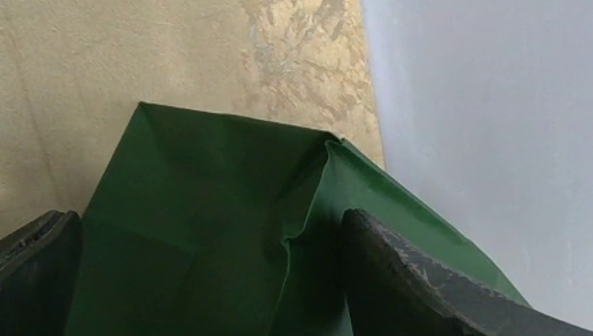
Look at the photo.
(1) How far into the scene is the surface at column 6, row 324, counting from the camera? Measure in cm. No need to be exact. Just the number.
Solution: 10
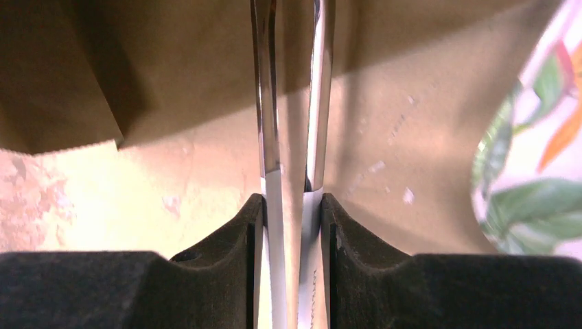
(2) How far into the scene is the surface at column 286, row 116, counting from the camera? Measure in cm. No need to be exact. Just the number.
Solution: 16
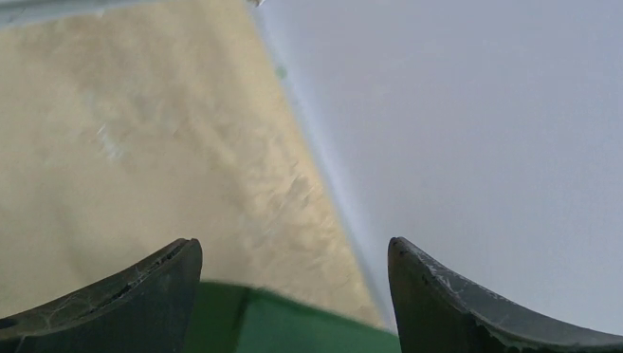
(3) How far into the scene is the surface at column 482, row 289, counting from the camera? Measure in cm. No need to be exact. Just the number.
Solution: 10
